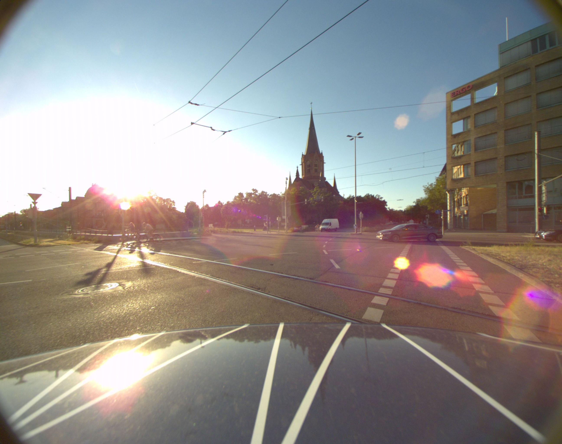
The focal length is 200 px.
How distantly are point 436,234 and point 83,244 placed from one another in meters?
30.5

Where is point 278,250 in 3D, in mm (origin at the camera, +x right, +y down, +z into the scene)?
(-206, 1572, 11661)

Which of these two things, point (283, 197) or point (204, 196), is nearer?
point (204, 196)

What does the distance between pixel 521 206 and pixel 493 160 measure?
278 inches

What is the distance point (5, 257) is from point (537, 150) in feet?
154

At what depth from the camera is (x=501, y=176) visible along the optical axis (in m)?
26.9

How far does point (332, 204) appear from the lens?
64638 millimetres

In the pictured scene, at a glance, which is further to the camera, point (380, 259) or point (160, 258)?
point (160, 258)

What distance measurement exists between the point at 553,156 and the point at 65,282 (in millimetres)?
44120

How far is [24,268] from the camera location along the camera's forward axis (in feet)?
26.7

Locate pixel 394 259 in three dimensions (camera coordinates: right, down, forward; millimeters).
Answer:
(4838, 1498, 8476)

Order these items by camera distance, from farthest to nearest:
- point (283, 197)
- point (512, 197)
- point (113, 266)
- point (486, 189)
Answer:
point (283, 197)
point (486, 189)
point (512, 197)
point (113, 266)

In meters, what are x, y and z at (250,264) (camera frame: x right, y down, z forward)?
(-1.29, 1.64, 8.06)

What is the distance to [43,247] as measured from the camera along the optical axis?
16.5 metres

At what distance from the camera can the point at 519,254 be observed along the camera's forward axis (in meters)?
8.75

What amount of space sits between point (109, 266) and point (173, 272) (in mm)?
3638

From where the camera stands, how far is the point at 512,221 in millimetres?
26706

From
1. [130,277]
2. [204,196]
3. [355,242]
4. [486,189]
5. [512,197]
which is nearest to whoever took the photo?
[130,277]

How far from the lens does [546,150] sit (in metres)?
24.1

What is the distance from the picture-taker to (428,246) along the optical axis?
13.6 meters

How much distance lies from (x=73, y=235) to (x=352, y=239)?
121 ft

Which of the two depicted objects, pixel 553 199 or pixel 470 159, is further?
pixel 470 159

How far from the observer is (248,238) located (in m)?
22.6
